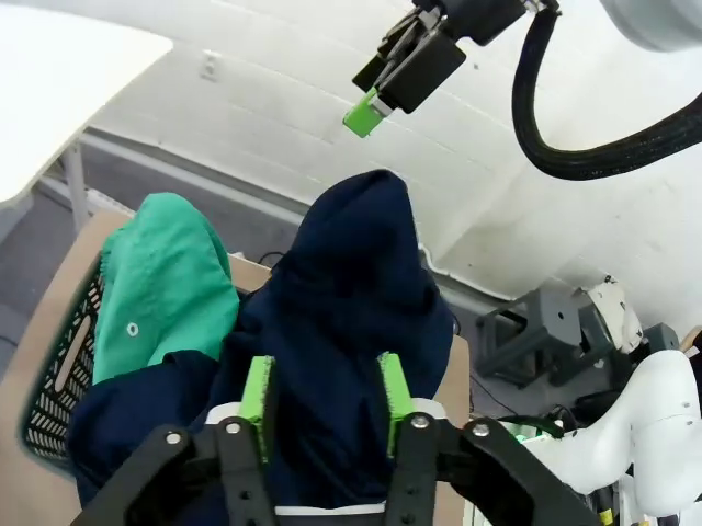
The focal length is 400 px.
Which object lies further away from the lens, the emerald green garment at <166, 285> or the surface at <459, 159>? surface at <459, 159>
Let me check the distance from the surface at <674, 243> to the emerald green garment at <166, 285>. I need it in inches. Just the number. 84.7
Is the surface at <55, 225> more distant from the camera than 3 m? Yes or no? No.
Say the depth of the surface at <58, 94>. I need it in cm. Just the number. 56.0
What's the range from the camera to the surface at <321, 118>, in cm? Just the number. 142.3
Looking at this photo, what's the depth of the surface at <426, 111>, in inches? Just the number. 52.4
